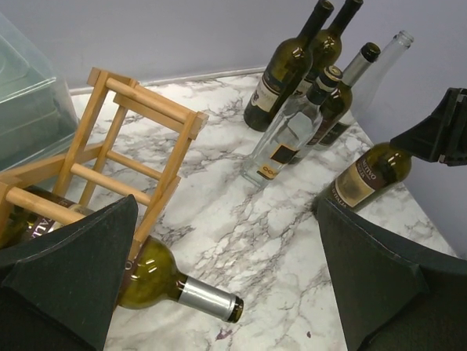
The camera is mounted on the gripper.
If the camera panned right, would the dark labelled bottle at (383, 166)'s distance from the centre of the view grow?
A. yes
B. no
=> B.
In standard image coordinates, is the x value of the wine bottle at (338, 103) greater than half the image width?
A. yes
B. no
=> A.
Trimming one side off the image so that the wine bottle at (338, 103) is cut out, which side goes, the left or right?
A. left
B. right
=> B.
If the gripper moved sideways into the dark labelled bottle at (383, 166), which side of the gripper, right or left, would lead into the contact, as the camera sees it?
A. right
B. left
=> A.
